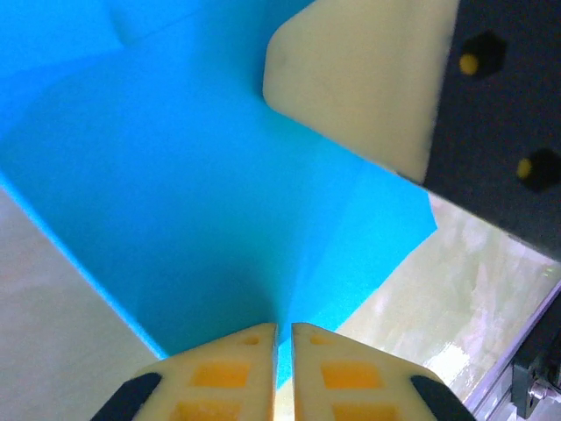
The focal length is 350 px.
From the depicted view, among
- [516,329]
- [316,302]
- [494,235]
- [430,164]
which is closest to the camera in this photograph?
[430,164]

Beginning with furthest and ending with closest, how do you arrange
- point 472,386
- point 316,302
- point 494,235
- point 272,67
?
point 472,386 → point 494,235 → point 316,302 → point 272,67

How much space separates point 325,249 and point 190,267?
4.0 centimetres

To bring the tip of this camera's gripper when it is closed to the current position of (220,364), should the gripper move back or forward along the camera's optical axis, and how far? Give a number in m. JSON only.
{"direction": "back", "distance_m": 0.025}

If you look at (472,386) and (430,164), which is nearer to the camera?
(430,164)

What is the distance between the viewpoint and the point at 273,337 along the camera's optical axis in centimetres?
8.0

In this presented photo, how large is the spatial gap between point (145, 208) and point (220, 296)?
2.9 cm

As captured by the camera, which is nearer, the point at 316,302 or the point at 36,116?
the point at 36,116

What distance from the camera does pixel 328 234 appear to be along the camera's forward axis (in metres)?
0.099

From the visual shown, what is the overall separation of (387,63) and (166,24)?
0.039 metres

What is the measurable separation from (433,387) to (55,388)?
7.0cm

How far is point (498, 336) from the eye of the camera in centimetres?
20.8

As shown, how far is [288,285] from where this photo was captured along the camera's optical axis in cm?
9.5

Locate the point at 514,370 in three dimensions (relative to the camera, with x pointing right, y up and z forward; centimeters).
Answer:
(16.5, -11.3, 24.1)

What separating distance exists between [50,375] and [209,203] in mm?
44

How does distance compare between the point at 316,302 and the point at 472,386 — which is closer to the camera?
the point at 316,302

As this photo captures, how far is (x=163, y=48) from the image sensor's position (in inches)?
2.43

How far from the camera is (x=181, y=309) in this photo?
0.253ft

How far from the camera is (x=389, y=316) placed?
12.9cm

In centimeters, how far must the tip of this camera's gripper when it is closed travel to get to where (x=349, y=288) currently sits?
2.6

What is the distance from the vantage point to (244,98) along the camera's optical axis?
7.3cm

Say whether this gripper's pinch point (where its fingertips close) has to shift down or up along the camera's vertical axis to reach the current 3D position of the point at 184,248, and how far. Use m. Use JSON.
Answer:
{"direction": "up", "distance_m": 0.022}

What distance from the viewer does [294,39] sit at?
0.212 ft

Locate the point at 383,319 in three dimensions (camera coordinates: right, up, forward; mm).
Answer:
(38, -40, 127)

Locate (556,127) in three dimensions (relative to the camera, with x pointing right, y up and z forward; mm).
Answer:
(36, 11, 45)

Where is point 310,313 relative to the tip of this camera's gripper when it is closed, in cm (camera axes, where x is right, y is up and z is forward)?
(0.8, -0.1, 0.7)
